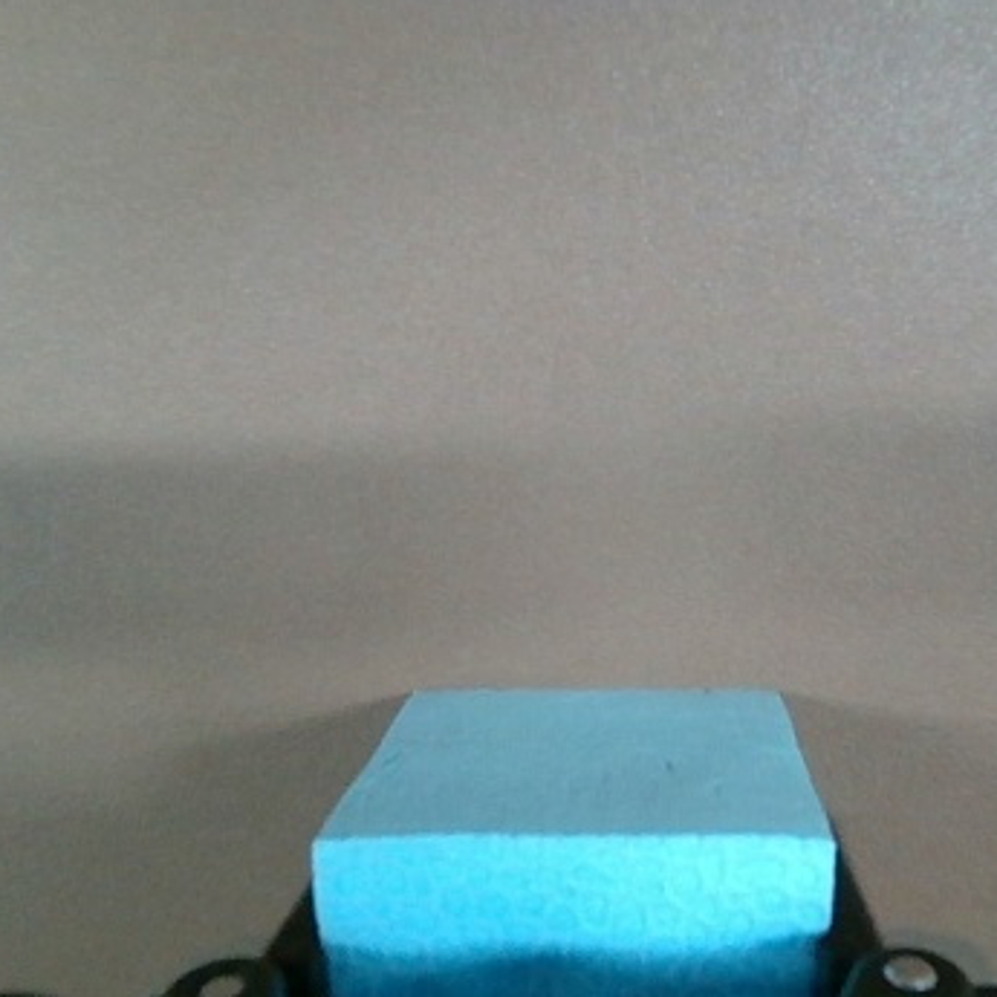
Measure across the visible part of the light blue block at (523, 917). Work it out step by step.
Actual size ≈ 5.7 cm
Edges: (319, 917), (827, 917)
Size in the image = 827 − 319 = 508 px
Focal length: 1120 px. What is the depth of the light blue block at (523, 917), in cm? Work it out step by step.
Depth = focal length × actual size / size in the image = 1120 × 5.7 / 508 = 12.6 cm
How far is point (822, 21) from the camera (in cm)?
16.7
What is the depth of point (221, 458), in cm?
17.4
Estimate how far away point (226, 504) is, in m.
0.17
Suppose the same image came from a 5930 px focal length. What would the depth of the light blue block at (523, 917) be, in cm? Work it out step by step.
Depth = focal length × actual size / size in the image = 5930 × 5.7 / 508 = 66.5 cm
